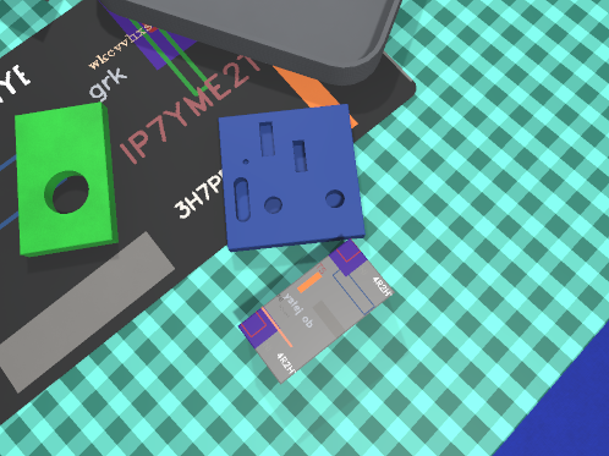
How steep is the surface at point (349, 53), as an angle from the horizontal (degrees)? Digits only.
0
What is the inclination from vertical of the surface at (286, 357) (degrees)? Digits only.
90
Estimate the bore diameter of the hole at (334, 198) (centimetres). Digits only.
1.4
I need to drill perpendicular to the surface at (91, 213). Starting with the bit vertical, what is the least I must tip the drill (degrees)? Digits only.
0
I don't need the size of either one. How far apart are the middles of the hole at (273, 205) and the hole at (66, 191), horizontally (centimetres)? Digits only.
15.4
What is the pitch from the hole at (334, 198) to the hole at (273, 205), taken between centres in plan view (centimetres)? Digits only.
4.5
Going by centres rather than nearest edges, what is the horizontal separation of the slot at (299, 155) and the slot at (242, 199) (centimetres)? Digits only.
5.4
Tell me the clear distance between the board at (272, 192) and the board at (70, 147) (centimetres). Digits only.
8.3
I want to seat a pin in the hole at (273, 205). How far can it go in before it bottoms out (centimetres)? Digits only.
0.7
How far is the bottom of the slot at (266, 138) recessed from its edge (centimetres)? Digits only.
0.6
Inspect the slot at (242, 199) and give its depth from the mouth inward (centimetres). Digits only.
1.0
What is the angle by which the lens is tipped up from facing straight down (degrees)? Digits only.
13
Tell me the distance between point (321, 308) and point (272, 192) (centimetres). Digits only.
9.5
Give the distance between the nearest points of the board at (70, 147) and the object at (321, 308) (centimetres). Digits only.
11.5
